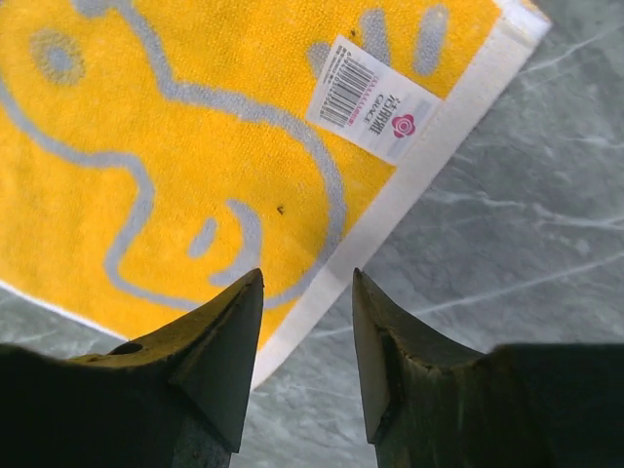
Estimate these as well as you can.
Relative to the gripper, how far over to the left or right is the yellow-patterned towel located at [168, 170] (cm)?
Answer: 6.2 to the left
What is the fingertip distance to the white label (cm)? Just the number.
Answer: 7.2
how much further does the gripper need to advance to be level with the yellow-patterned towel
I need it in cm. Just the number.
Answer: 4.7
